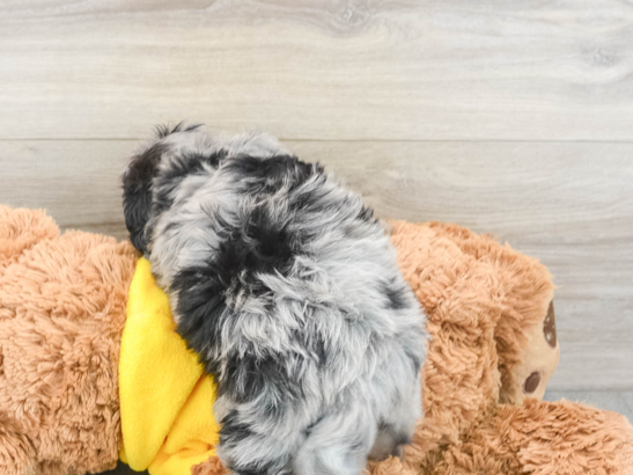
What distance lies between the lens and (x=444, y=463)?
803 mm

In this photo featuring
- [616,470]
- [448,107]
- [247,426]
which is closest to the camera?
[247,426]

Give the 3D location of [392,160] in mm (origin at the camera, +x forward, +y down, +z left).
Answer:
(937, -92, -91)

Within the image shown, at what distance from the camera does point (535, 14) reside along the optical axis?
2.96 ft

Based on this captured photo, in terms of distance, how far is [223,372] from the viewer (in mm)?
641

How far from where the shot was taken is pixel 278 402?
612mm

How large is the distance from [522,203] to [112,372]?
0.54m

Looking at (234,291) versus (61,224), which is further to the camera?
(61,224)

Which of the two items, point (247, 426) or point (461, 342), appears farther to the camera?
point (461, 342)

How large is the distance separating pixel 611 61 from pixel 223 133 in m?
0.47

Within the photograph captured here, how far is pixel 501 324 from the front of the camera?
0.82m

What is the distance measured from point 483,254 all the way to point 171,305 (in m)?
0.35

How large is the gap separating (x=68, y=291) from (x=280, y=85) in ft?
1.14

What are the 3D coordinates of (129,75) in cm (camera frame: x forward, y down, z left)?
(89, -19, 22)

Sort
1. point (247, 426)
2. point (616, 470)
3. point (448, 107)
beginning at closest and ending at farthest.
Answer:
point (247, 426), point (616, 470), point (448, 107)

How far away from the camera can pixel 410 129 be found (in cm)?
93

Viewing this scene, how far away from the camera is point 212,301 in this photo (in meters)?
0.64

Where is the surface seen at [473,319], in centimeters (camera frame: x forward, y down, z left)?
(77, 8, -16)

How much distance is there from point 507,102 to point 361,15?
0.20 metres

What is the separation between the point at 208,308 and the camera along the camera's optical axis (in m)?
0.64

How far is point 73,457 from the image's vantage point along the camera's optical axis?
2.42 ft

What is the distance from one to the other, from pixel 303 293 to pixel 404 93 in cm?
37
